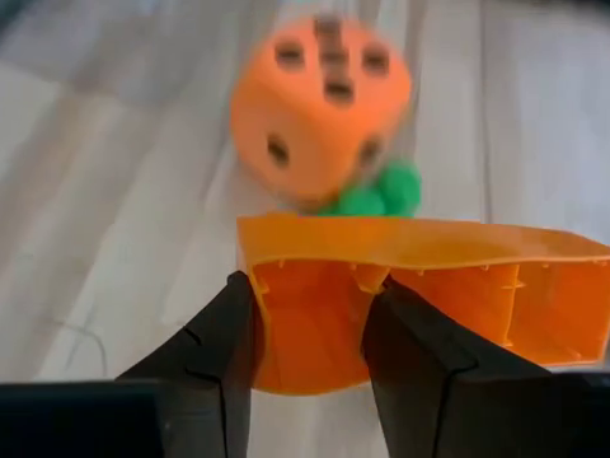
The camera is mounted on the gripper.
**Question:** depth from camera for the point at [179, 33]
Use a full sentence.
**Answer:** Measured from the camera, the point at [179, 33] is 12.9in away.

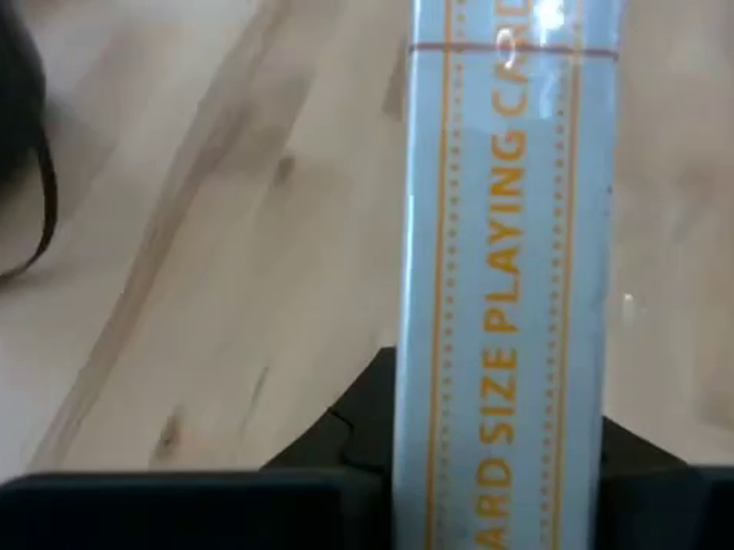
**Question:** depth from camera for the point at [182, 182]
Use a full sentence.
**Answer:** Measured from the camera, the point at [182, 182] is 10.4in away.

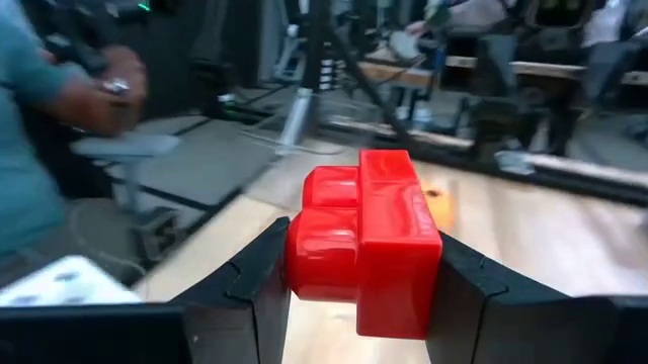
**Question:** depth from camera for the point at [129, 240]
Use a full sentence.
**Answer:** Measured from the camera, the point at [129, 240] is 13.2in away.

